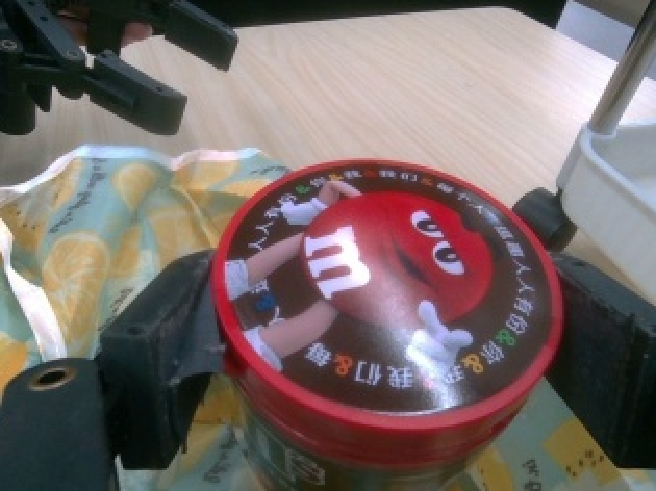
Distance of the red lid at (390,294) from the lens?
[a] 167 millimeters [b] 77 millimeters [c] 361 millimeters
b
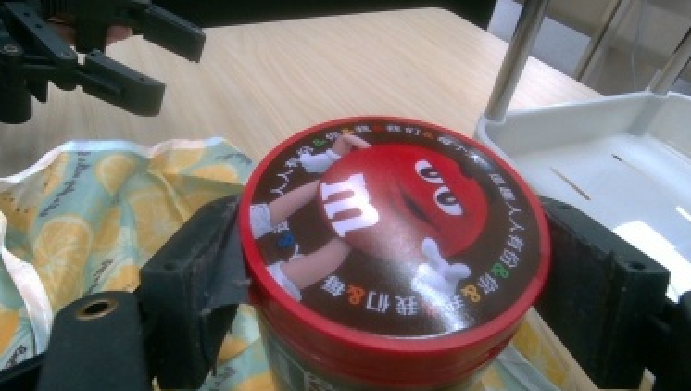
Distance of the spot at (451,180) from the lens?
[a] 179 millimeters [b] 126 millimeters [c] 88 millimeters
c
